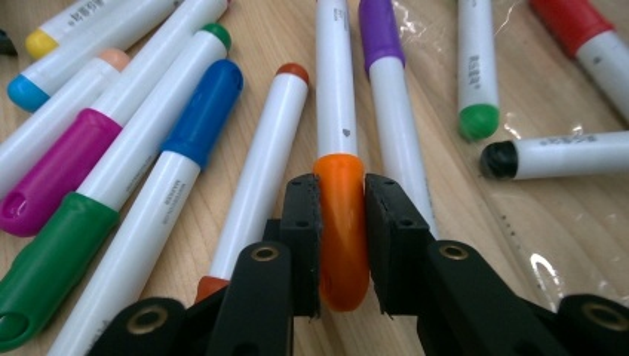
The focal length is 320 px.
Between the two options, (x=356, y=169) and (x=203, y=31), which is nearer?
(x=356, y=169)

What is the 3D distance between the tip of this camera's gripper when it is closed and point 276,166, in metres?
0.025

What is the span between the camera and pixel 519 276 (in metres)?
0.114

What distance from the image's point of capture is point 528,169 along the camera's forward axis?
116 millimetres

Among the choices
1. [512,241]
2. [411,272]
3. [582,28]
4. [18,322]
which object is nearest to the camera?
[411,272]

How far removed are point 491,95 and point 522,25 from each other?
7.0 cm

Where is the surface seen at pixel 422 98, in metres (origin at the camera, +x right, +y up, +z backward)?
(0.048, 0.036, -0.144)

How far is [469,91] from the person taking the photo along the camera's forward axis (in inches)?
5.14

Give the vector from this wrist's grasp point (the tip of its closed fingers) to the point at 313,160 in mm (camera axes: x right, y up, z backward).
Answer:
(-9, 13, -17)

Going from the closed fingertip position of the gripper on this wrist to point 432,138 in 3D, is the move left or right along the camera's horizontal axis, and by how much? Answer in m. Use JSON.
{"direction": "right", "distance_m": 0.041}

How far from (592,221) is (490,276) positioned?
0.099 meters

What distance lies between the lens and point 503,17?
0.551 feet

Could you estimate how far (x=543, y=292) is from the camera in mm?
112

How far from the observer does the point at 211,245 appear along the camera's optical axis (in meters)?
0.114

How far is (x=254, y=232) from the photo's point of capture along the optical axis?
10.6 cm

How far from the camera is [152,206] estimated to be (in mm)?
104

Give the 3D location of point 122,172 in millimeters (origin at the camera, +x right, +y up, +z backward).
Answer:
(-65, 2, -109)

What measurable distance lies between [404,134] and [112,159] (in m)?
0.103

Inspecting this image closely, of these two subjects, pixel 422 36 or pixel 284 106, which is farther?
pixel 422 36

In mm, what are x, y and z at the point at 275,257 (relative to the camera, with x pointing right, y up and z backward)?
(-8, -16, -65)

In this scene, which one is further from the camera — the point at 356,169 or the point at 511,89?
the point at 511,89

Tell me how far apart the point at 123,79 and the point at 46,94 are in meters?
0.031

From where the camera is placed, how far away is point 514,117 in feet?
0.465

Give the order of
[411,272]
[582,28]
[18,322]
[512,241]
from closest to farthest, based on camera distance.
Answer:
[411,272], [18,322], [512,241], [582,28]

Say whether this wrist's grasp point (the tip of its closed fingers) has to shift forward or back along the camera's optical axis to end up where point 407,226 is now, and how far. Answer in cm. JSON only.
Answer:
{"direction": "back", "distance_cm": 4.4}

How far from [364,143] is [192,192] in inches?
2.79

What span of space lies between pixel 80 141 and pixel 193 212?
4.5 centimetres
